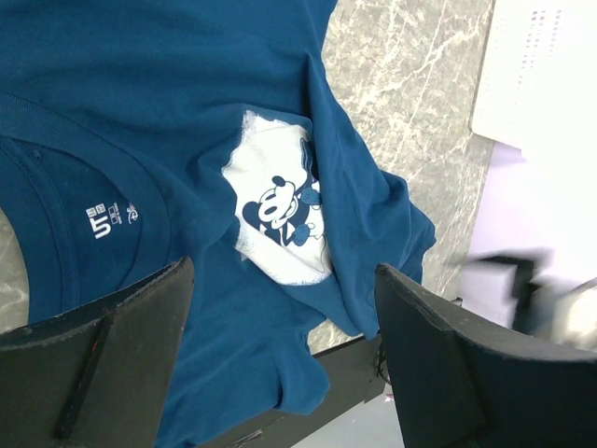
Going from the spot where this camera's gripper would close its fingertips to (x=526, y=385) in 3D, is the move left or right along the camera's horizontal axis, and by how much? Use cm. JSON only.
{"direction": "right", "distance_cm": 3.8}

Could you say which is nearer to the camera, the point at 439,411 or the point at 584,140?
the point at 439,411

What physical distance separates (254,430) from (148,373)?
1.133ft

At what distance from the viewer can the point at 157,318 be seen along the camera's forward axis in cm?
11.3

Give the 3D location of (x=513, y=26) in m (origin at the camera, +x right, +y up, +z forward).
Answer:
(0.421, 0.389, 0.703)

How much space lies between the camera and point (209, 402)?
13.19 inches

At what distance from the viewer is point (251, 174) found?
31.6cm

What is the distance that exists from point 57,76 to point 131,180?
0.234ft

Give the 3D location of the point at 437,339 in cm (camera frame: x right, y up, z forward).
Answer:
(3.2, -2.6, 8.2)

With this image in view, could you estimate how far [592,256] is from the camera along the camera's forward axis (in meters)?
0.72

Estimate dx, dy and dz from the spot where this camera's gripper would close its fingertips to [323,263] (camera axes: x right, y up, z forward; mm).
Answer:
(35, -24, 263)

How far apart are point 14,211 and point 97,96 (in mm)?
81

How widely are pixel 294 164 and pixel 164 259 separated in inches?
5.79

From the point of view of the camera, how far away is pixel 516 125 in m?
0.80

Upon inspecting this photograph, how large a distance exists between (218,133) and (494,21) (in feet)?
1.98

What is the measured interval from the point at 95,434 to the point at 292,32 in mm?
313

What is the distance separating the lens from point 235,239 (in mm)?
316

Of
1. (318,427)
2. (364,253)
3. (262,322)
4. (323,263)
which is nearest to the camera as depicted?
(262,322)

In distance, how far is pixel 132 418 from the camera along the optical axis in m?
0.10

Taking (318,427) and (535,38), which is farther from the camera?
(535,38)

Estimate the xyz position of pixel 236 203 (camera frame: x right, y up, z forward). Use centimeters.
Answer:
(-5.3, 1.9, 31.7)

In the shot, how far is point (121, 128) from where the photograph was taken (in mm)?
232

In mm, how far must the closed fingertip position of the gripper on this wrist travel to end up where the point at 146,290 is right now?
57

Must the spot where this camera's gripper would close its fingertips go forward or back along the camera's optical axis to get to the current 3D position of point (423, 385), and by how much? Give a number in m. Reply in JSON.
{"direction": "back", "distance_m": 0.058}

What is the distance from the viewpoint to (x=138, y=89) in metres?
0.23

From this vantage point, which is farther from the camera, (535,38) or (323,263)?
(535,38)

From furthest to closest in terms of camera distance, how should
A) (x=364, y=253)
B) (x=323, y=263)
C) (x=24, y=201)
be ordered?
1. (x=364, y=253)
2. (x=323, y=263)
3. (x=24, y=201)
